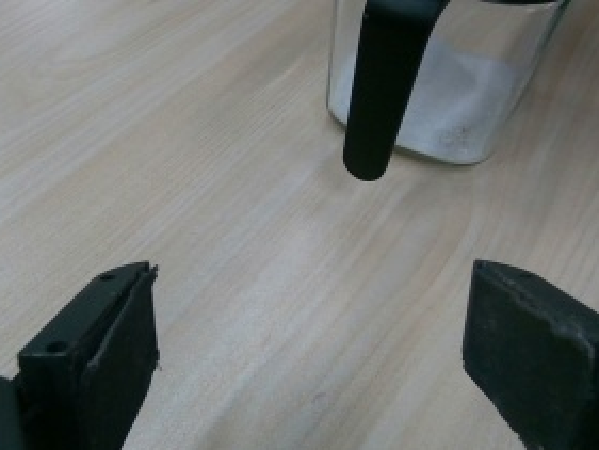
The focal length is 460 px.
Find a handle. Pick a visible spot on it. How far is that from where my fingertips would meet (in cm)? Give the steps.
Where the fingertips would meet: pixel (314, 287), depth ≈ 11.4 cm
Handle: pixel (376, 131), depth ≈ 14.5 cm
Forward = object depth - fingertip depth = 14.5 - 11.4 = 3.1 cm
Right of the fingertips ≈ 2.2 cm
Down from the fingertips ≈ -4.7 cm
Distance = sqrt(forward^2 + right^2 + down^2) = sqrt(3.1^2 + 2.2^2 + (-4.7)^2) = 6.0 cm
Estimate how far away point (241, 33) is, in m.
0.245
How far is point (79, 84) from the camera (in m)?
0.224
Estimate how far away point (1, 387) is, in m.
0.065
